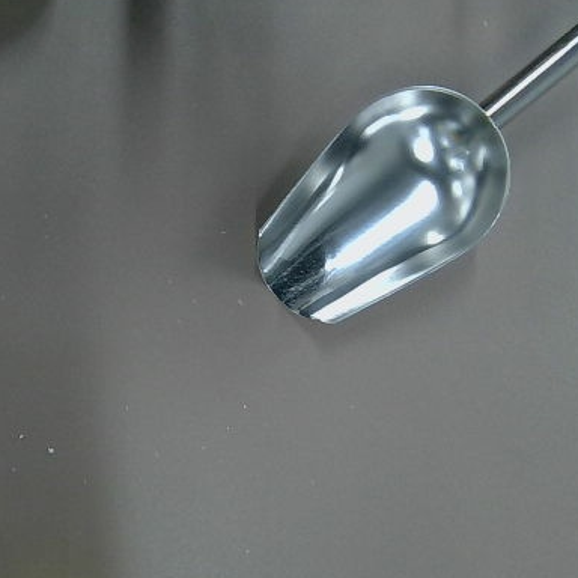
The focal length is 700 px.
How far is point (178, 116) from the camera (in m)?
0.417
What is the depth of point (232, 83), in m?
0.418
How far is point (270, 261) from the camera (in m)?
0.406
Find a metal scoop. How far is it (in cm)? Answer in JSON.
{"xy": [405, 190], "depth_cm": 39.4}
